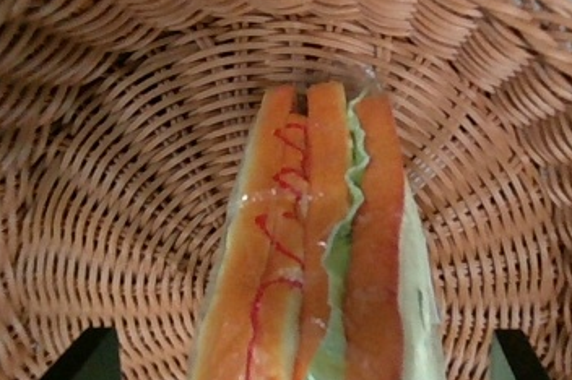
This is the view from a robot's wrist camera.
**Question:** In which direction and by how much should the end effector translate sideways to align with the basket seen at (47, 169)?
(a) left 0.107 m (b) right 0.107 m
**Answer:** (a) left 0.107 m

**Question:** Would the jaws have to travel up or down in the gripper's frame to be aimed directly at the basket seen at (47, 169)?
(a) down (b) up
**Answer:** (b) up

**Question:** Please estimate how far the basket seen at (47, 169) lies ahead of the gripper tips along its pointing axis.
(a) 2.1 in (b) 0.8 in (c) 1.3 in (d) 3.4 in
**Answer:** (d) 3.4 in

